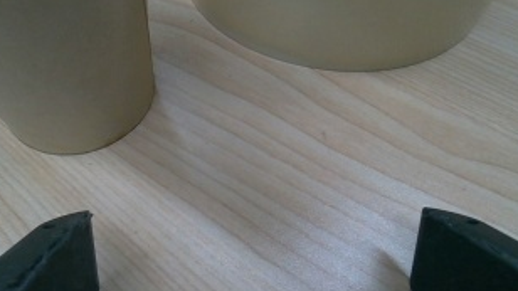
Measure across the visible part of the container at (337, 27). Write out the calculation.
True size ≈ 9.3 cm
Edge pixels: (227, 35), (466, 35)
Apparent size = 466 - 227 = 239 px
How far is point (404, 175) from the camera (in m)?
0.12
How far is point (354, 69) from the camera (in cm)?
13.5
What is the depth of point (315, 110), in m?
0.13
